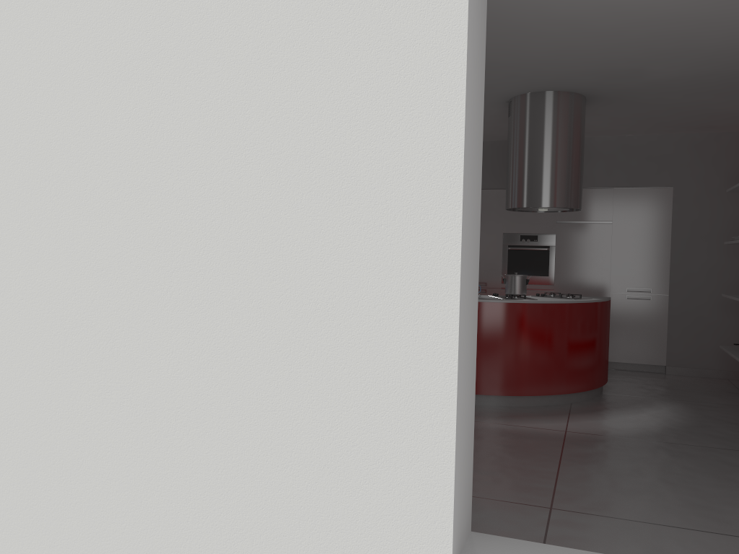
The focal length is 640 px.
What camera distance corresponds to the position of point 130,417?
7.42 ft

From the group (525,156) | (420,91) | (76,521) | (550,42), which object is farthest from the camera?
(525,156)

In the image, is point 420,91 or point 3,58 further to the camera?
point 3,58

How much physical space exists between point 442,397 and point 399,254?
17.4 inches

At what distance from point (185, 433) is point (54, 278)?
0.77 metres

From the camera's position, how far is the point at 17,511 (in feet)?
8.05

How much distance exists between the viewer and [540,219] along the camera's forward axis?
7.37 m

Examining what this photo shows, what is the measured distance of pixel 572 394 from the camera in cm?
546

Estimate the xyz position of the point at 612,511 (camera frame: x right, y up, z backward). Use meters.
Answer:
(1.19, -1.15, -3.13)

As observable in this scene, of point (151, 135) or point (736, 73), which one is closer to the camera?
point (151, 135)

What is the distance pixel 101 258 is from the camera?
90.1 inches

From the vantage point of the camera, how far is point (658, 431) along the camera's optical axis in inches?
182

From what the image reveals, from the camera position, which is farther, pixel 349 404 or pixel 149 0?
pixel 149 0

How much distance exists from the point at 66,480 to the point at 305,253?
4.22 feet

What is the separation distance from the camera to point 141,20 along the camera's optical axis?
2203 mm

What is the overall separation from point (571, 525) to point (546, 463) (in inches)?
35.3

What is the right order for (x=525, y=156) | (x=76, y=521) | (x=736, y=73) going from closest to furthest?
(x=76, y=521) → (x=736, y=73) → (x=525, y=156)

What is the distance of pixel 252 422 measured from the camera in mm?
2097

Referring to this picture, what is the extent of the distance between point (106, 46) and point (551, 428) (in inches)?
149

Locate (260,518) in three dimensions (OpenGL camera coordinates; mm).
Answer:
(-356, -791, -2096)

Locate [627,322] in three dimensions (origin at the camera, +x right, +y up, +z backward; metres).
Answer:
(2.86, -0.51, -7.09)

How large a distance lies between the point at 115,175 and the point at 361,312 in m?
1.03

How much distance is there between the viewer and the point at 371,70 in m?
1.93
